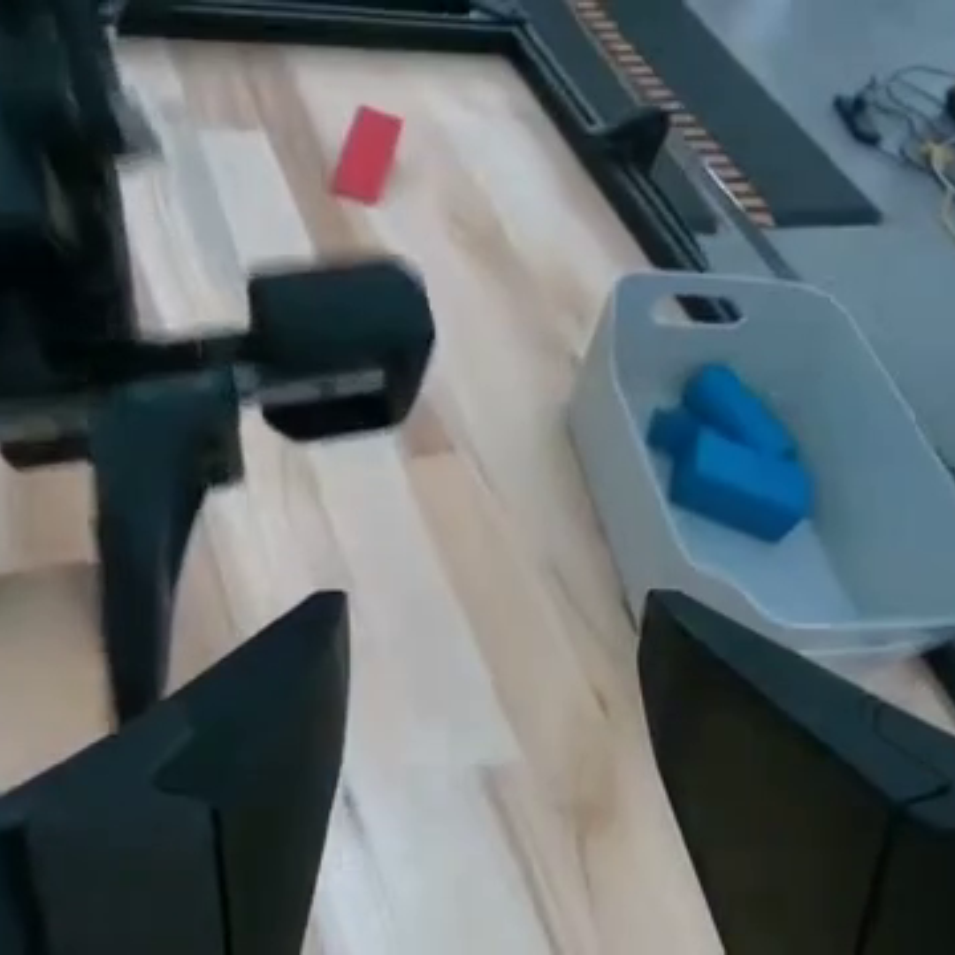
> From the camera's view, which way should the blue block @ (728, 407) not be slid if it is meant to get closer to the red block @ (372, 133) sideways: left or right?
Right
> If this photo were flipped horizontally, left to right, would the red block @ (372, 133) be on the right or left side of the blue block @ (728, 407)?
Right
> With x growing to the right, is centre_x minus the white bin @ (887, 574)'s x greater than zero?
No
